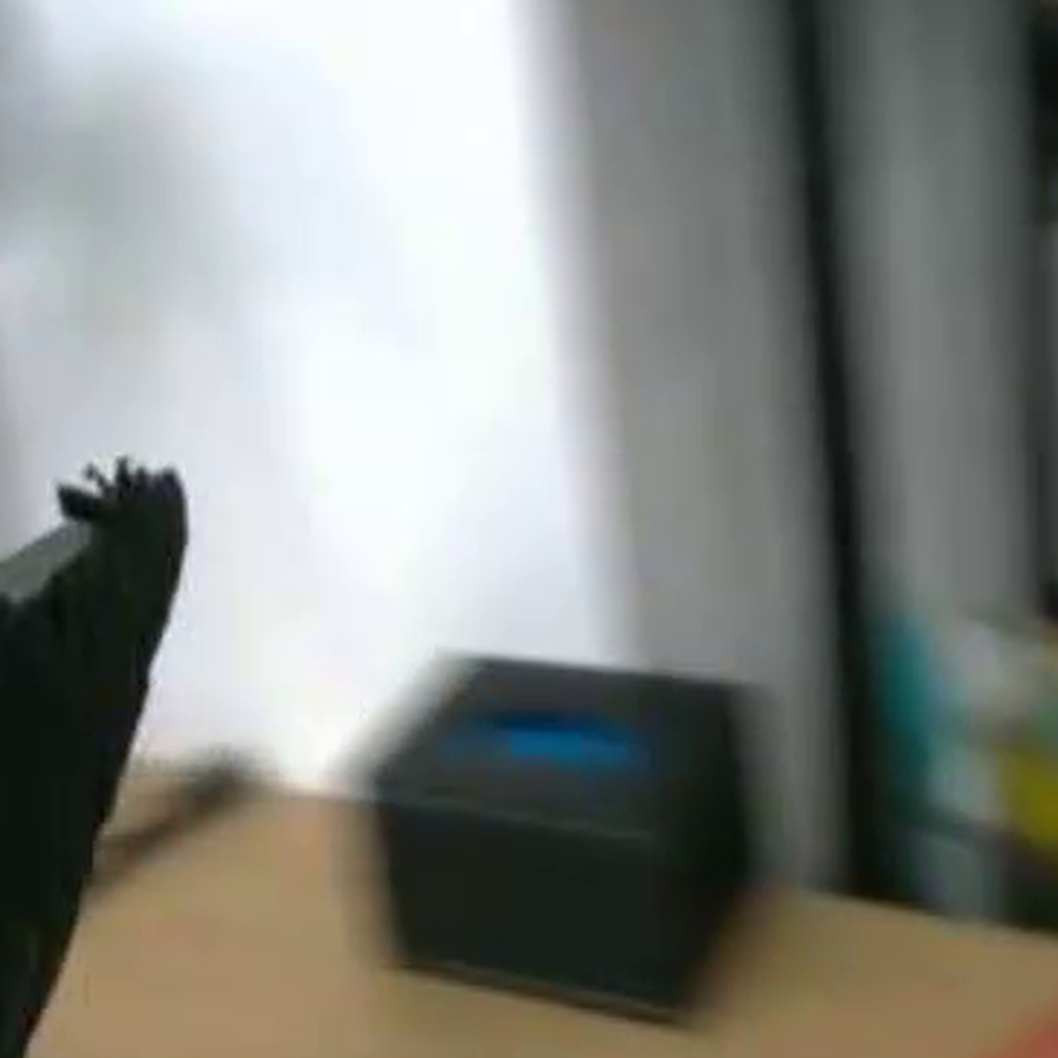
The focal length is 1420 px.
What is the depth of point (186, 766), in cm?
104.6
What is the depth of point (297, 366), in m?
0.891
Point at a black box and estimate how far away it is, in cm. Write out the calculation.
Location: (557, 807)
Edges: (375, 818), (750, 854)
Size in pixels = sqrt((750 - 375)^2 + (854 - 818)^2) = 377 px
Actual size: about 20.5 cm
Distance = focal length * actual size / size in pixels = 1420 * 20.5 / 377 = 77.2 cm
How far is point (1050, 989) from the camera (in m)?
0.731
